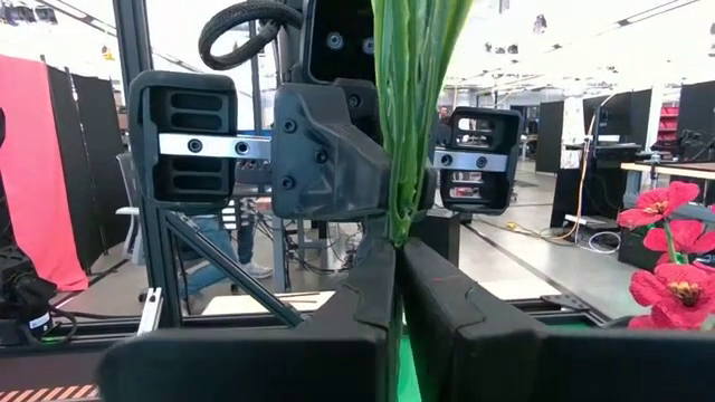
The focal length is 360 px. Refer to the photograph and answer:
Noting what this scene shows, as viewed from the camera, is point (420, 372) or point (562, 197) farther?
point (562, 197)

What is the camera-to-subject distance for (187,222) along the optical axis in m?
0.576

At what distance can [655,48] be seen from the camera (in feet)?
12.736

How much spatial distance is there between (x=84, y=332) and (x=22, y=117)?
107.13 inches

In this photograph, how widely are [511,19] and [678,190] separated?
511.8cm

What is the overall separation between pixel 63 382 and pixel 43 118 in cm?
295.5

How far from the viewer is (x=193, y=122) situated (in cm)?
15.5

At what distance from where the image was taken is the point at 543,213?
14.767ft

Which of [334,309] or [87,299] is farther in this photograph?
[87,299]

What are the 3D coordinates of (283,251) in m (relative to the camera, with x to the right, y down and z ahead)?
(-0.398, 0.295, 1.978)

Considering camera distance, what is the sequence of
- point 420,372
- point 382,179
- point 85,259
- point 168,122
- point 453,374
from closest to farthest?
1. point 453,374
2. point 420,372
3. point 382,179
4. point 168,122
5. point 85,259

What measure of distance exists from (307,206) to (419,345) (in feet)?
0.275

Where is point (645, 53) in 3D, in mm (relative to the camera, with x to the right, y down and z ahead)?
(3198, -1600, 3946)

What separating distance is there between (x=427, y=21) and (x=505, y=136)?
10.6 cm

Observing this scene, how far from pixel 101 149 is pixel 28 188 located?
0.865 metres

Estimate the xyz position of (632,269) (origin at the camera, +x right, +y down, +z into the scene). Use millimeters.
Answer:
(2262, 587, 2916)

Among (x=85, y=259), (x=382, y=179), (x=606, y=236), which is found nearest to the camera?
(x=382, y=179)

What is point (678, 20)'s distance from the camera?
3709 mm

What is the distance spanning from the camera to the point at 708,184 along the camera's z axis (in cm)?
272.1

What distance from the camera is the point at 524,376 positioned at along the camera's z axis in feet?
0.131

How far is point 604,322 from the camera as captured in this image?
60.9 centimetres

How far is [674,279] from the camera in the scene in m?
0.147

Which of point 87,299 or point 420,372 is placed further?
point 87,299
